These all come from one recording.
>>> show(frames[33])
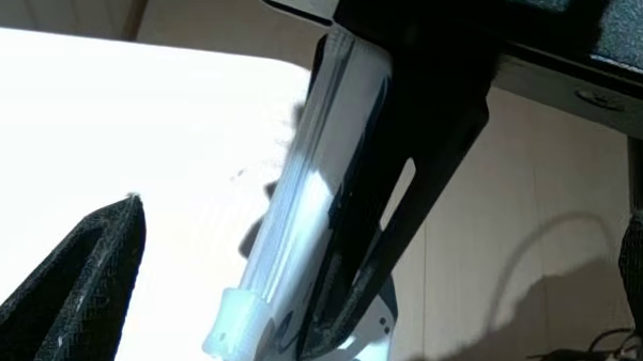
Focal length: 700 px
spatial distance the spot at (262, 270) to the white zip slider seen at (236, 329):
15 millimeters
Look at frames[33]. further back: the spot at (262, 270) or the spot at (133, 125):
the spot at (133, 125)
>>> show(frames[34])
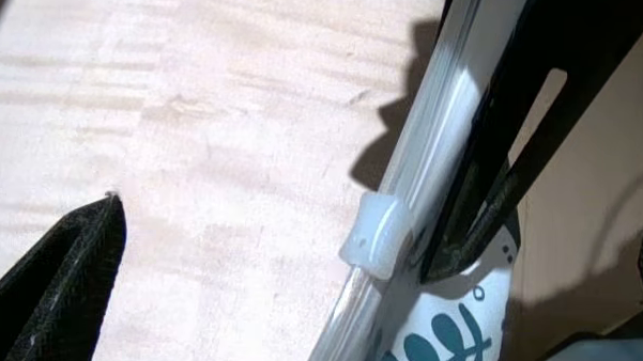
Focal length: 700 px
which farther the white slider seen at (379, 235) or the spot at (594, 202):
the spot at (594, 202)
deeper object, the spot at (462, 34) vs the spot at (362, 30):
the spot at (362, 30)
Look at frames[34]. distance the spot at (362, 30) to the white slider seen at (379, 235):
219 millimeters
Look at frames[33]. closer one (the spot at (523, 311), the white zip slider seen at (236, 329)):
the white zip slider seen at (236, 329)
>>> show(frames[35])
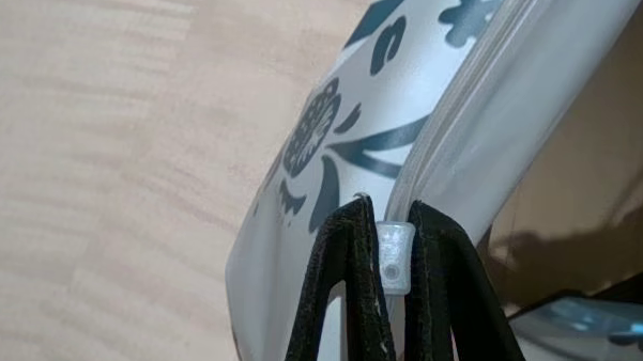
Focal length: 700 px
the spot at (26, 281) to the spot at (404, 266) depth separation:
109 millimeters
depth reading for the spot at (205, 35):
268 millimeters
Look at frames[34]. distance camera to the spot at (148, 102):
297 millimeters
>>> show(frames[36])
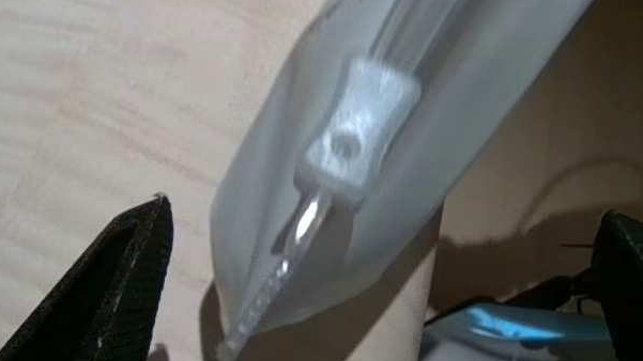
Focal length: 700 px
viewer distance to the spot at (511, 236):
1111 millimeters
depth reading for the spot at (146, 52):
232 millimeters
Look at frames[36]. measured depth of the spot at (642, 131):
1295 millimeters
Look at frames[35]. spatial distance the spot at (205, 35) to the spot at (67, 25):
51 millimeters
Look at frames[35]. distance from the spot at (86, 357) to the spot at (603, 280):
963 millimeters
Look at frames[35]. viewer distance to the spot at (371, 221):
114 millimeters
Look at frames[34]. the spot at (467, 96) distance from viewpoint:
122 millimeters
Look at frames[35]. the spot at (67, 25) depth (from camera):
266 millimeters
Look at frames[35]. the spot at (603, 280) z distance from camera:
1030 millimeters
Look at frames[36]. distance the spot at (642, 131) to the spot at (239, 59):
1226 millimeters
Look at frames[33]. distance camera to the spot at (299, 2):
180 millimeters
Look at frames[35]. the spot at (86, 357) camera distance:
208 millimeters
